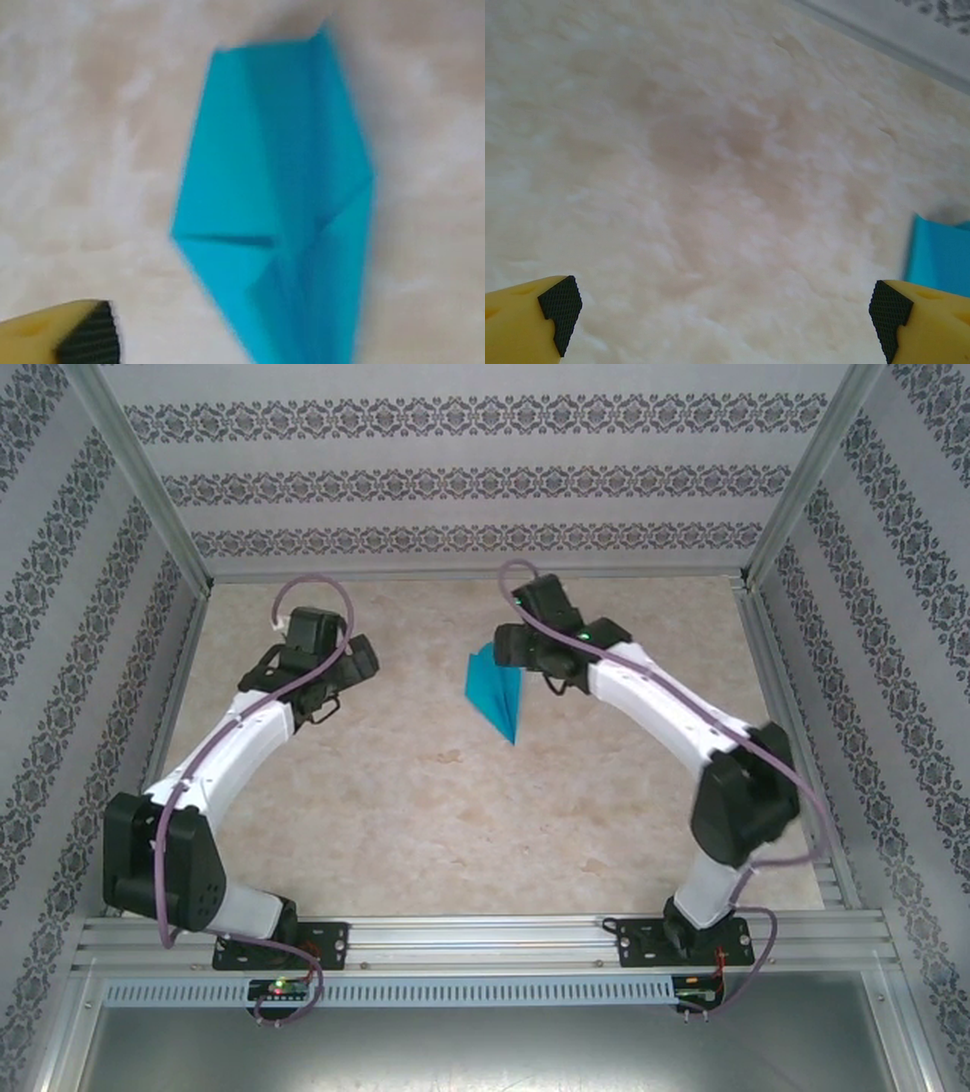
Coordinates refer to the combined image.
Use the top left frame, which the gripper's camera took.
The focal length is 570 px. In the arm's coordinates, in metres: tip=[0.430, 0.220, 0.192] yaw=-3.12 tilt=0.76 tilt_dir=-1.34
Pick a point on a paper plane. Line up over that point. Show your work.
Paper plane: pixel (278, 222)
Spot straight below the gripper: (398, 297)
Error right in the picture ≈ -0.054 m
Error up in the picture ≈ 0.034 m
Picture right, in the arm's axes = (cos(yaw), sin(yaw)) = (cos(-3.12), sin(-3.12)) = (-1.000, -0.022)
Picture up, in the arm's axes = (-sin(yaw), cos(yaw)) = (0.022, -1.000)
Move = error right × picture right + error up × picture up = -0.054 × (-1.000, -0.022) + 0.034 × (0.022, -1.000) = (0.055, -0.033) m
New position = tip + move = (0.430, 0.220) + (0.055, -0.033) = (0.485, 0.187) m
Length of the move = √(0.055² + (-0.033)²) = 0.064 m
Lined up to begin with (within 0.02 m)? 0.064 ≥ 0.02, so no
